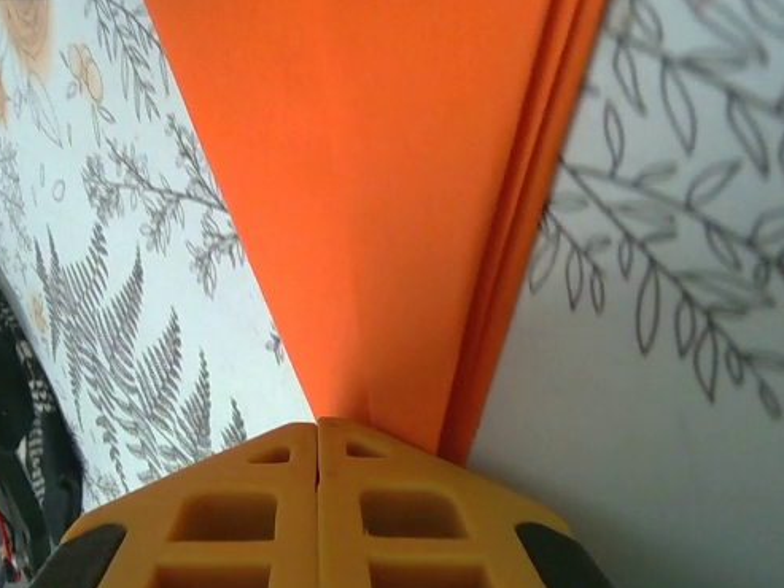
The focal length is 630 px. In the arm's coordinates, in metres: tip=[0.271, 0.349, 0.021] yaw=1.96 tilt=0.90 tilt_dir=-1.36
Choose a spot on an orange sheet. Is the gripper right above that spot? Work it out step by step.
Orange sheet: pixel (379, 23)
Going straight down, the gripper lands at: (352, 434)
Gap right in the image: about 0.006 m
Gap up in the image: about 0.060 m
Image right, in the arm's axes = (cos(yaw), sin(yaw)) = (cos(1.96), sin(1.96)) = (-0.379, 0.925)
Image up, in the arm's axes = (-sin(yaw), cos(yaw)) = (-0.925, -0.379)
Move = gap right * image right + gap up * image up = 0.006 * (-0.379, 0.925) + 0.060 * (-0.925, -0.379) = (-0.058, -0.017) m
New position = tip + move = (0.271, 0.349) + (-0.058, -0.017) = (0.213, 0.332) m
Distance to move = sqrt((-0.058)^2 + (-0.017)^2) = 0.060 m
Lined up (within 0.02 m)? 0.060 >= 0.02, so no
